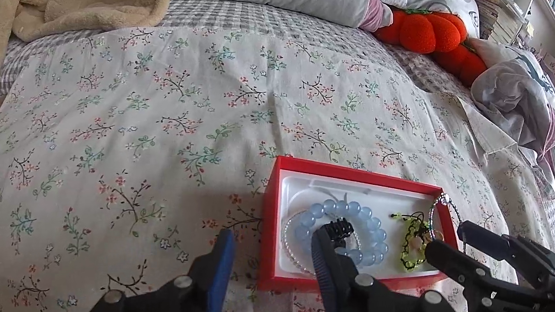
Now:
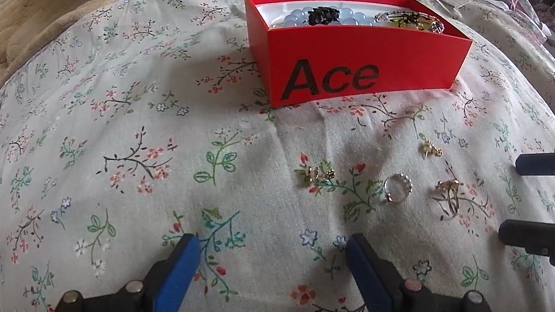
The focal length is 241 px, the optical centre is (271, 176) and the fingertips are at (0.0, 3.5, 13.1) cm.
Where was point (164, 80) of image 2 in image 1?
[173, 208]
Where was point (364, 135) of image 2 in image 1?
out of view
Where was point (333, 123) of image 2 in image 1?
out of view
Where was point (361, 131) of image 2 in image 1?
out of view
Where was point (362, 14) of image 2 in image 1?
[378, 221]
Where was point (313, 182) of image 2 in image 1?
out of view
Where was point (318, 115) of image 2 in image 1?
out of view
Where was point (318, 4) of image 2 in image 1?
[342, 190]
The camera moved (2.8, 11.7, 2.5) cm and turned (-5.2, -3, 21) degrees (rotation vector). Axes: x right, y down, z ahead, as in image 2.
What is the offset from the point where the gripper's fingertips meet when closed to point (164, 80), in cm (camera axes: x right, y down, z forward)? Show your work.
Same point in image 1: (173, 208)
Lens distortion: too large to triangulate
Depth ≈ 18.1 cm
Right of the camera ≈ -9.2 cm
Down from the camera ≈ -8.3 cm
From the fingertips = (right, down, depth) - fingertips = (-9.2, -8.3, 18.1) - (0.0, 3.5, 13.1) = (-9.2, -11.8, 5.0) cm
Would the fingertips close on that exact spot? no
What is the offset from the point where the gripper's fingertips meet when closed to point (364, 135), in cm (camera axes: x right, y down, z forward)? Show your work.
Same point in image 1: out of view, so can't triangulate
Depth ≈ 13.8 cm
Right of the camera ≈ 5.7 cm
Down from the camera ≈ -2.5 cm
From the fingertips = (right, down, depth) - fingertips = (5.7, -2.5, 13.8) - (0.0, 3.5, 13.1) = (5.7, -6.0, 0.7) cm
Would the fingertips close on that exact spot? no
